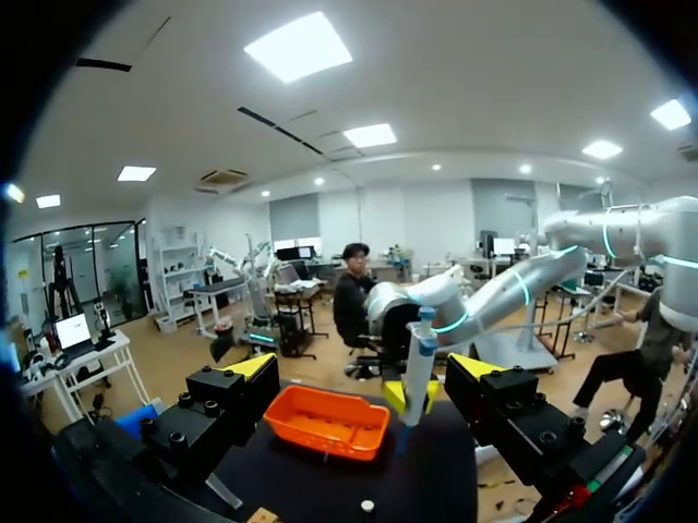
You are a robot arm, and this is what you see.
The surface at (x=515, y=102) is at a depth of 147.1 cm.
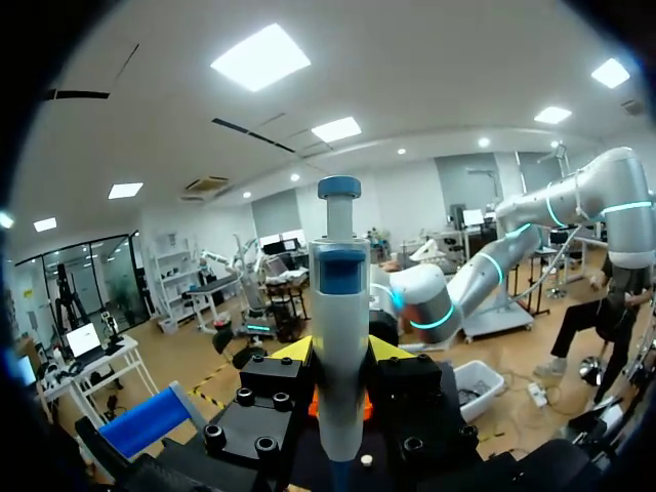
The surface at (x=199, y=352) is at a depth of 234.5 cm.
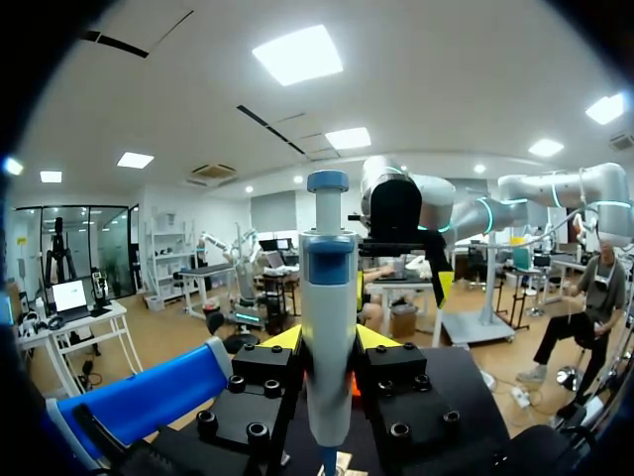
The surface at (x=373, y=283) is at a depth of 173.6 cm.
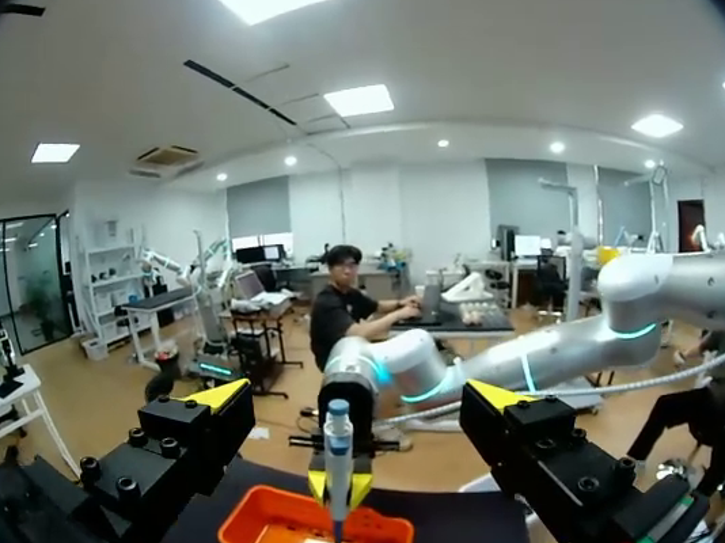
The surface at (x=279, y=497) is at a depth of 38.6 cm.
